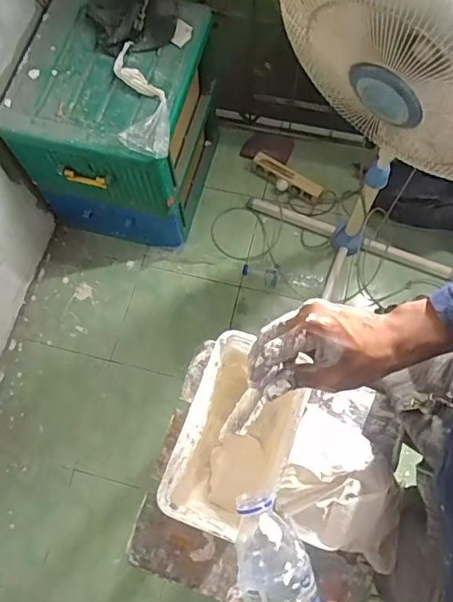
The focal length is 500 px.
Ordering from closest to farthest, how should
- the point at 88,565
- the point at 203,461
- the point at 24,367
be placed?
the point at 203,461 < the point at 88,565 < the point at 24,367

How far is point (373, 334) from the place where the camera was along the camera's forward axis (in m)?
0.421

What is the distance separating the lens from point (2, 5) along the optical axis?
40.69 inches

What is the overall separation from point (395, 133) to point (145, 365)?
2.966 ft

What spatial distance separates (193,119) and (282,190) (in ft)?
1.153

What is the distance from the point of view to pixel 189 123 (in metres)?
1.286

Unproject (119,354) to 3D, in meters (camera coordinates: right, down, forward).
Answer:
(-0.299, 0.151, 1.392)

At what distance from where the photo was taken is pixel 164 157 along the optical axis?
1040 millimetres

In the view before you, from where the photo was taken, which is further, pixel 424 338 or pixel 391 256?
pixel 391 256

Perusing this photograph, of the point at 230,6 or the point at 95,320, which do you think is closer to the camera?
the point at 230,6

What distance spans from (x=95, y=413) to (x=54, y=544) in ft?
1.102

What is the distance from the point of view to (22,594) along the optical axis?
1.219 meters

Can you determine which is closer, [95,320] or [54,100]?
[54,100]

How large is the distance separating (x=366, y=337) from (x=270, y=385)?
0.091 metres

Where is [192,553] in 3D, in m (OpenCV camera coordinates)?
(-0.042, 0.308, 0.606)

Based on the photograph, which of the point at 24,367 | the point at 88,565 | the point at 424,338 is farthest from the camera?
the point at 24,367

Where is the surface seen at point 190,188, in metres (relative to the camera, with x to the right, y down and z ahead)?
(-0.106, -0.331, 1.477)

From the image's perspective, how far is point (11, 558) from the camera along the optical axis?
123.9 centimetres

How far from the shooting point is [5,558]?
1.238 m

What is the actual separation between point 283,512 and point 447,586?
0.745 feet

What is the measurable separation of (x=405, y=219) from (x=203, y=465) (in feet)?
3.397

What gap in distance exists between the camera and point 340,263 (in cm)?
145.4

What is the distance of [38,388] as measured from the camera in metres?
1.348
